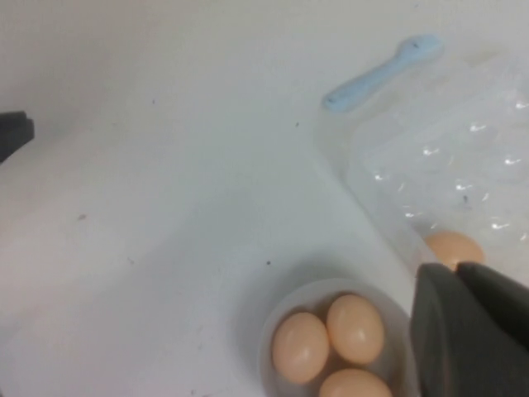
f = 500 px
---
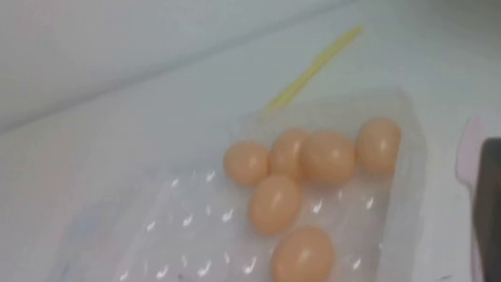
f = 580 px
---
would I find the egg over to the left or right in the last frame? right
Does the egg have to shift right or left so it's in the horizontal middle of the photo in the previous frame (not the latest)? left
